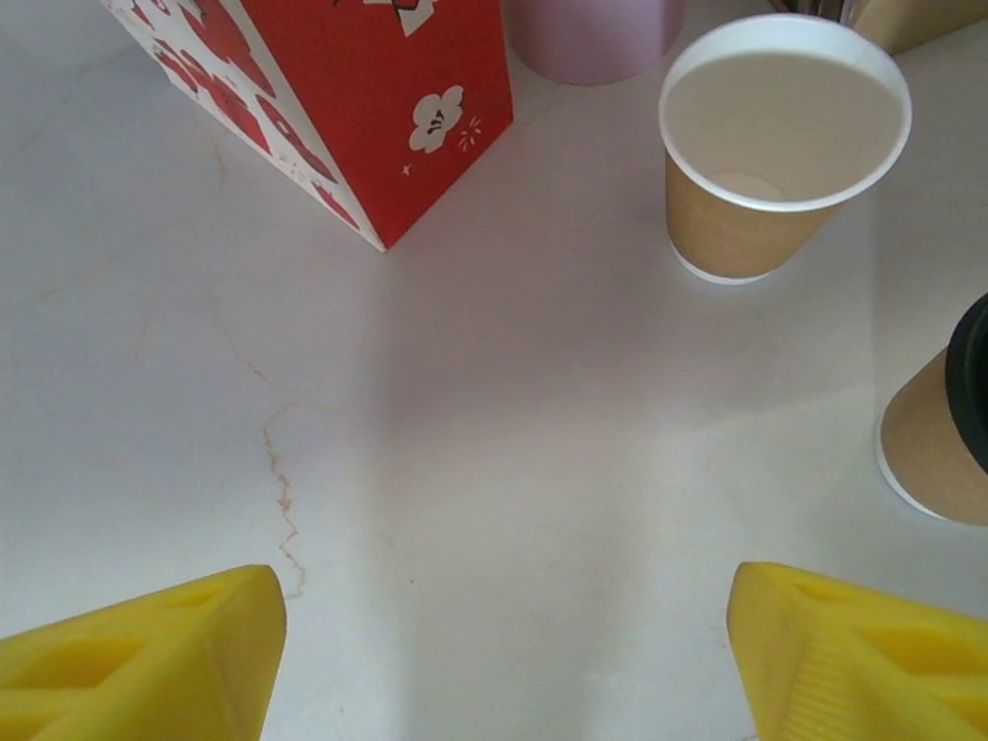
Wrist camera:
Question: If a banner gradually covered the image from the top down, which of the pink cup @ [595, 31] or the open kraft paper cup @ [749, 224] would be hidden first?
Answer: the pink cup

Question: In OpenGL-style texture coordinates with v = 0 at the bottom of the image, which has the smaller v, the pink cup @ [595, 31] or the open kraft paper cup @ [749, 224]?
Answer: the open kraft paper cup

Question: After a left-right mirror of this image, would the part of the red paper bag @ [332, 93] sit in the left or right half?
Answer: right

